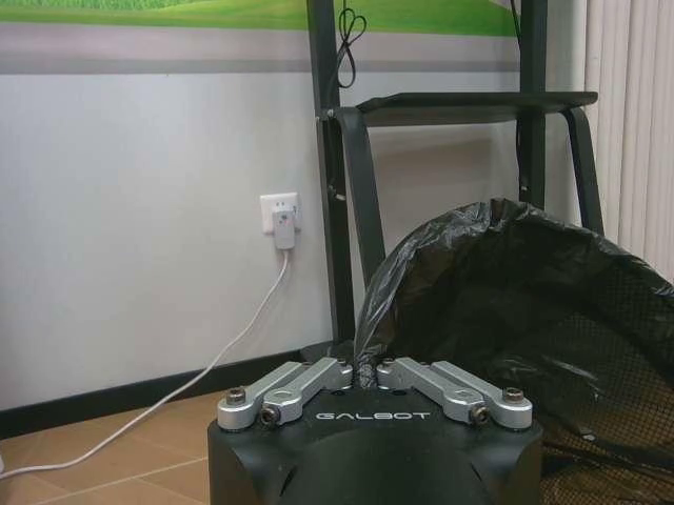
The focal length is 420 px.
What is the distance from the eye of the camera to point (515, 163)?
1.11 meters

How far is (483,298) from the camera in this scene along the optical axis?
0.859 ft

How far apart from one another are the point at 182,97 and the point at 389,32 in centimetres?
48.3

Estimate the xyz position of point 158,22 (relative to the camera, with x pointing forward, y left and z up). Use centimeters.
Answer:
(78.7, 34.5, 45.8)

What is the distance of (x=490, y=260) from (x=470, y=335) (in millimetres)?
52

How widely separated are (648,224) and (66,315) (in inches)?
56.08

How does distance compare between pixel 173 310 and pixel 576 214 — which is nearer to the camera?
pixel 173 310

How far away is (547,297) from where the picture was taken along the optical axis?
0.27 meters

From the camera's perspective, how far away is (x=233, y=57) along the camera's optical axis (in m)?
0.84

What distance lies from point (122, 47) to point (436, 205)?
2.496 feet

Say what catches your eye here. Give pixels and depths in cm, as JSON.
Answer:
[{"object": "black liner bag", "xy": [506, 284], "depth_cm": 26.2}]

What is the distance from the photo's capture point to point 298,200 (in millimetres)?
939

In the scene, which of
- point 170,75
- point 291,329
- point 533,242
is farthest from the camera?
point 291,329

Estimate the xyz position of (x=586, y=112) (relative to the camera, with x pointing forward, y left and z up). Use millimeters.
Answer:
(978, -592, 355)

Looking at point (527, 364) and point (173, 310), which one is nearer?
point (527, 364)

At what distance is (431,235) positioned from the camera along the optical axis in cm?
21.7

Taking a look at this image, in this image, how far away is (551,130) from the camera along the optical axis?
3.397 ft

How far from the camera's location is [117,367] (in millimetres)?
879
